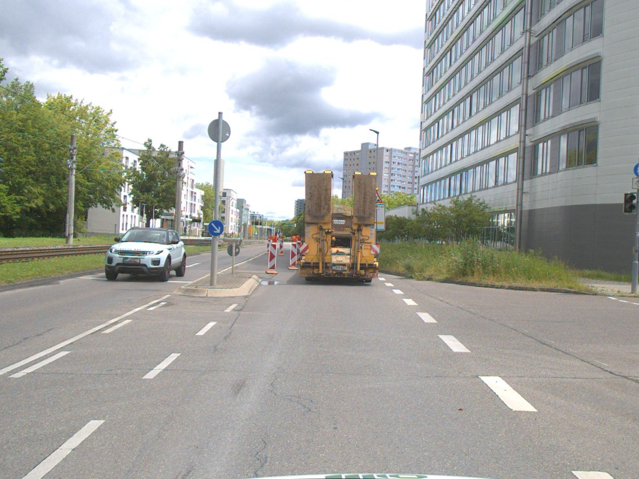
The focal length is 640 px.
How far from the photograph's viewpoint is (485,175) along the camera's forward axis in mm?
52176

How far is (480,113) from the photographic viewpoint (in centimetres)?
5451

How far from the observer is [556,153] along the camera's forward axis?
3786 centimetres

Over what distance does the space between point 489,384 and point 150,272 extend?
605 inches

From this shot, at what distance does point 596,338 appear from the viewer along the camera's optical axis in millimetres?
10179

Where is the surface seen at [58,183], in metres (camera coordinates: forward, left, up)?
(72.21, 28.80, 5.96)

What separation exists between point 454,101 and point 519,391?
6096 cm

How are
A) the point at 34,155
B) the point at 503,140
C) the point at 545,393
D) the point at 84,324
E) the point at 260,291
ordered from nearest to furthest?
the point at 545,393 → the point at 84,324 → the point at 260,291 → the point at 503,140 → the point at 34,155

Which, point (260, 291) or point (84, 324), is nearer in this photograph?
point (84, 324)

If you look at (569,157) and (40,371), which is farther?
(569,157)

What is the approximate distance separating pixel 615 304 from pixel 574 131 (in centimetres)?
2238

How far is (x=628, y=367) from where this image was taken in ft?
26.4

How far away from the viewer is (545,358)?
8.50m

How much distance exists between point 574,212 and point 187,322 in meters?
29.1

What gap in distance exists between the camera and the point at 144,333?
996cm

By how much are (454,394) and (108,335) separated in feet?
18.2

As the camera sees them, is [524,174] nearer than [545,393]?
No

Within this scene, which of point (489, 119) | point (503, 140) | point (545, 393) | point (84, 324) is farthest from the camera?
point (489, 119)

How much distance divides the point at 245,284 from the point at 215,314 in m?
5.48

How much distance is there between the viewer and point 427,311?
13700 mm

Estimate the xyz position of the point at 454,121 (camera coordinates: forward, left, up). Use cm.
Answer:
(6445, -1358, 1135)

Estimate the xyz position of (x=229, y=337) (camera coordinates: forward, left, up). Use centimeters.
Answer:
(972, 134, -141)

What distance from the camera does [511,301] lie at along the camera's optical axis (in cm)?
1628
